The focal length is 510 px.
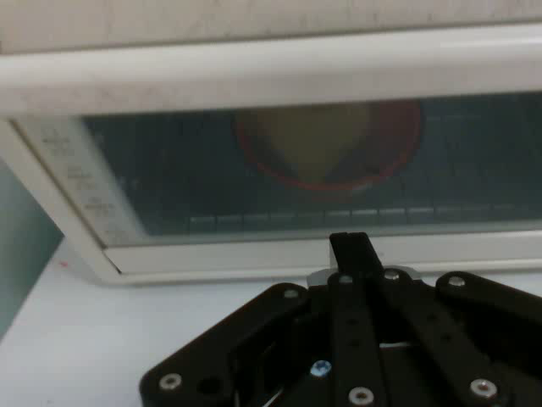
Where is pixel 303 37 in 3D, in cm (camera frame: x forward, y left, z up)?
(23.2, -1.4, 7.5)

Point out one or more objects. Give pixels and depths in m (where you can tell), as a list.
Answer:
- door (296,187)
- handle (271,71): 0.188 m

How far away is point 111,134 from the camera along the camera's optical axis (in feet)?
0.973

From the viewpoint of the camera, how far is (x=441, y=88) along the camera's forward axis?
0.194 metres

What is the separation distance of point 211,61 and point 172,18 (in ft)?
0.173

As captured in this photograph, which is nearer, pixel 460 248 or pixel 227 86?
pixel 227 86

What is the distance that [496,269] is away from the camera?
422 mm

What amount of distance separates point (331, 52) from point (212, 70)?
0.143 feet

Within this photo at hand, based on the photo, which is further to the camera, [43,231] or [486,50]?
[43,231]

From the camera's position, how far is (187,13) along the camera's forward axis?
0.223 metres

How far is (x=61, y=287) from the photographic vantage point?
459 mm

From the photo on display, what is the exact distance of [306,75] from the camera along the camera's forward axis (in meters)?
0.188

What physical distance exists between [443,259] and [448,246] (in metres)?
0.020

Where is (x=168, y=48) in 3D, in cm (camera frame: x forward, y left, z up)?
(19.1, 3.8, 5.7)

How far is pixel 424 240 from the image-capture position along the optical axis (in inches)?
15.48

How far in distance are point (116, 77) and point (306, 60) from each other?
0.070 m

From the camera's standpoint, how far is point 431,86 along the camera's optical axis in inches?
7.61
